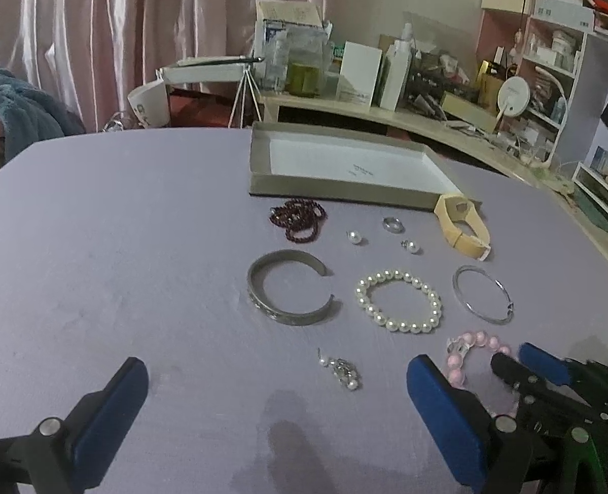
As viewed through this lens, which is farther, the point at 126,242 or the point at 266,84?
the point at 266,84

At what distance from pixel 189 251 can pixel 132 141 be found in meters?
0.307

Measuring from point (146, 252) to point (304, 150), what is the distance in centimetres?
28.6

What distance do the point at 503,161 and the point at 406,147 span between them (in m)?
0.489

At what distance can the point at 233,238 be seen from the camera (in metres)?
0.266

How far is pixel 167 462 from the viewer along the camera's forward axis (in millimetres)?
120

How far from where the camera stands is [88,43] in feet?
2.370

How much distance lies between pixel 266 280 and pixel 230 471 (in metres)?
0.141

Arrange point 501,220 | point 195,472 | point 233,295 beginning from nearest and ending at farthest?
point 195,472 < point 233,295 < point 501,220

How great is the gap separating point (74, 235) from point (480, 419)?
32.6 centimetres

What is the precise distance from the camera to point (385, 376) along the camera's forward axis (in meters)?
0.183

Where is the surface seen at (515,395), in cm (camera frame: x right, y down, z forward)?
(16.4, 10.7, 17.6)

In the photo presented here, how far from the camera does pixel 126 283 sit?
208 millimetres

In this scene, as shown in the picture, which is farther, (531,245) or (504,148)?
(504,148)

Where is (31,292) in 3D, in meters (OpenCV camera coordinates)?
(-0.222, 0.032, 0.180)

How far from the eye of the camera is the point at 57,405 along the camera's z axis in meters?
0.124

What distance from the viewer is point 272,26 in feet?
2.412

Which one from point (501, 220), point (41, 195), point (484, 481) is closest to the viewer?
point (484, 481)

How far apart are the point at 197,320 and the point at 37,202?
288mm

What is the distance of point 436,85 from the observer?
0.987m

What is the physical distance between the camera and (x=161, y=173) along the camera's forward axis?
346mm

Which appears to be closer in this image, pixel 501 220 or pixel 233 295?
pixel 233 295

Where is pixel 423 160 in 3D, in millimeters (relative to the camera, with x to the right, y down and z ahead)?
(207, -151, 497)
